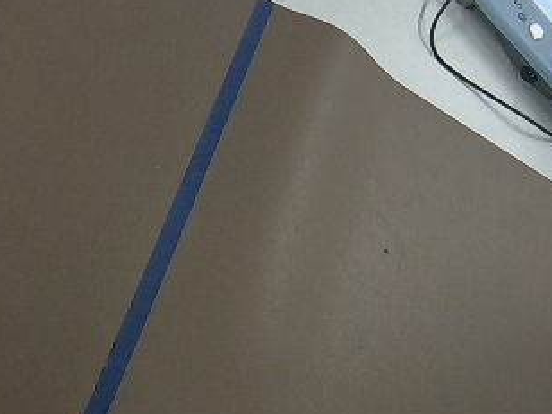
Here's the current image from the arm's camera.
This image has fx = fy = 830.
Distance of the spot at column 404, row 113 from the lens?
A: 14.4 centimetres
B: 27.4 centimetres
C: 52.5 centimetres
-> C
Distance of the spot at column 258, row 267 from the lens?
A: 43.7 centimetres
B: 27.2 centimetres
C: 16.9 centimetres
-> A
Distance of the spot at column 280, row 160 from the lens?
A: 73.5 centimetres
B: 46.8 centimetres
-> B
Distance of the spot at column 201, row 76 from the lens?
A: 46.4 centimetres
B: 24.7 centimetres
-> A
Distance of the spot at column 230, row 337 from the lens?
A: 41.6 centimetres
B: 73.2 centimetres
-> A
Distance of the spot at column 269, row 411 from the lens?
A: 41.1 centimetres
B: 83.8 centimetres
-> A
